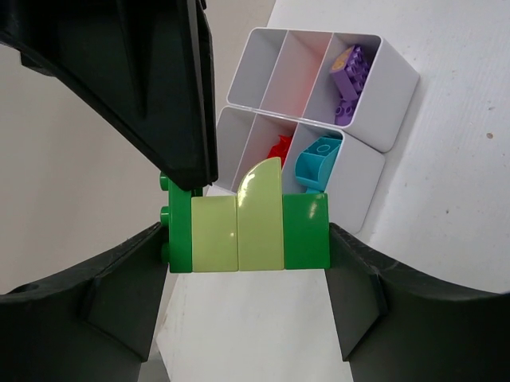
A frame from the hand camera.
Imagine someone sliding the green brick @ (307, 231) over to the green plate @ (178, 231). Right or left, in the image?
Left
Is the green brick @ (307, 231) thinner than 0.3 in in width?
No
